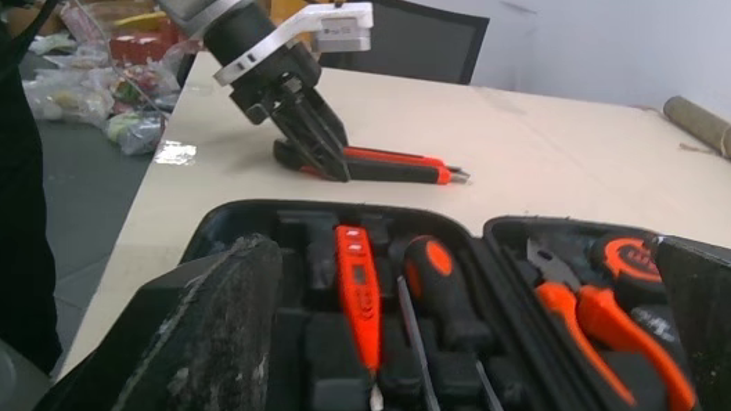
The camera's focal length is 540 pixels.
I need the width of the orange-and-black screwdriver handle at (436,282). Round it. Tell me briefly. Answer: 0.02 metres wide.
